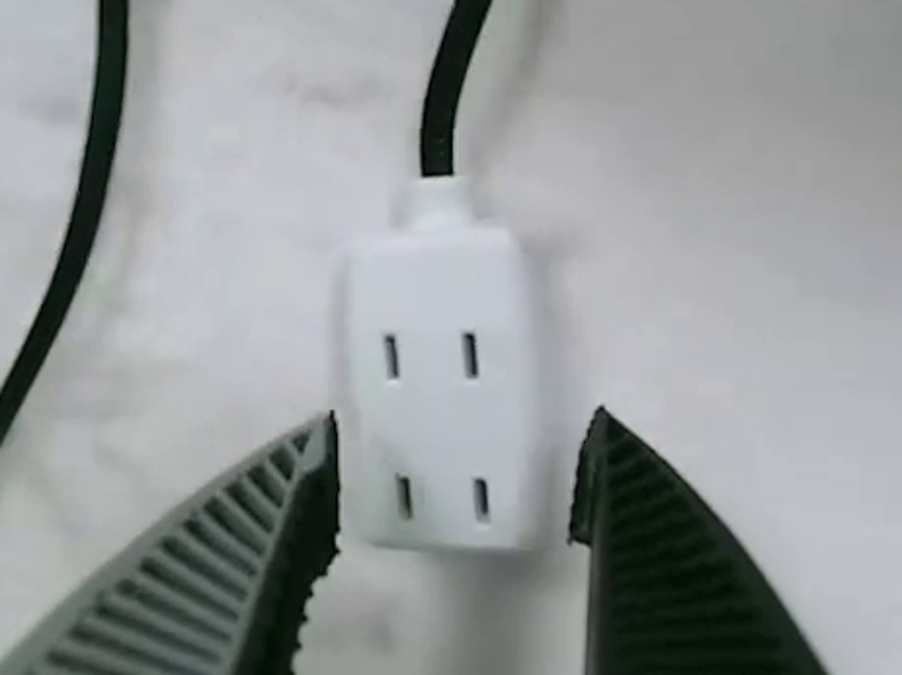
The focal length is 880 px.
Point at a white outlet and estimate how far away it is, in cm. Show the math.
Pixel: (440, 383)
Opposite edges: (442, 178), (442, 547)
Span in pixels = 547 - 178 = 369 px
Actual span: about 6.3 cm
Depth = focal length * actual span / span in pixels = 880 * 6.3 / 369 = 15.0 cm
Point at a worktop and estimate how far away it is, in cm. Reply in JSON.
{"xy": [779, 108], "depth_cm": 12.7}
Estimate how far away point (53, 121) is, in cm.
16.4
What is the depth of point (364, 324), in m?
0.149
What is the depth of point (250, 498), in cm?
10.9
